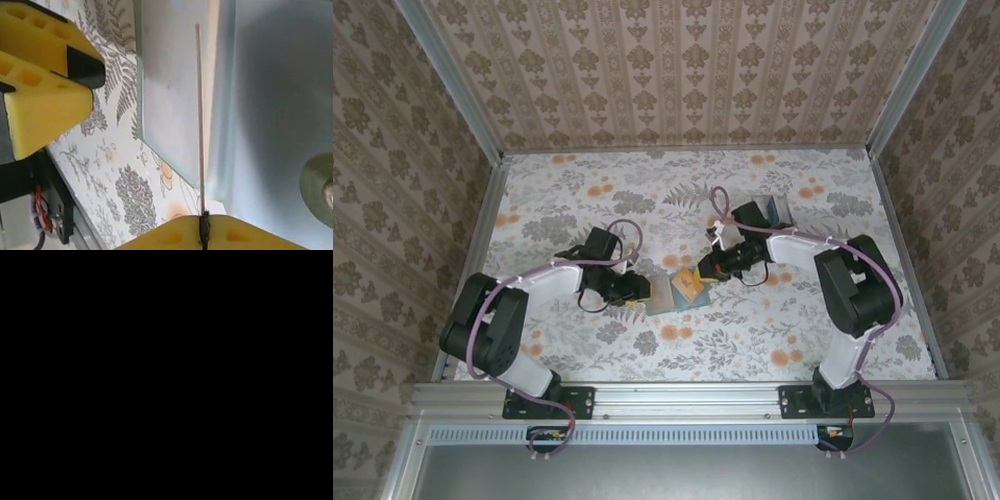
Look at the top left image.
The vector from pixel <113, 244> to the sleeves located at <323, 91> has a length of 26.5 centimeters.
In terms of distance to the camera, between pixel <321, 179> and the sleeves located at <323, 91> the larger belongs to the sleeves located at <323, 91>.
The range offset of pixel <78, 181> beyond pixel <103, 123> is 8.8 centimeters.
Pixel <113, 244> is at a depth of 34.7 centimeters.
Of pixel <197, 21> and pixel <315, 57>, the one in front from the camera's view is pixel <315, 57>.
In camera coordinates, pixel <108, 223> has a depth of 34.3 centimeters.
